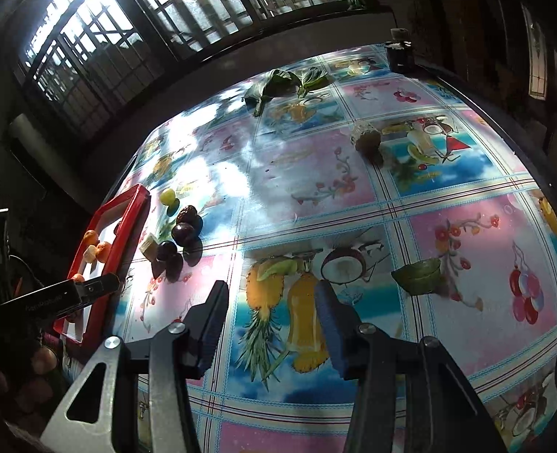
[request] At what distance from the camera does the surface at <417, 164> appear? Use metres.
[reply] approximately 0.180 m
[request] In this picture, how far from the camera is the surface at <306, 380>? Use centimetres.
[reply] approximately 11.8 cm
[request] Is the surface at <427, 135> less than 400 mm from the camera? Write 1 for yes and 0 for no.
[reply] 1
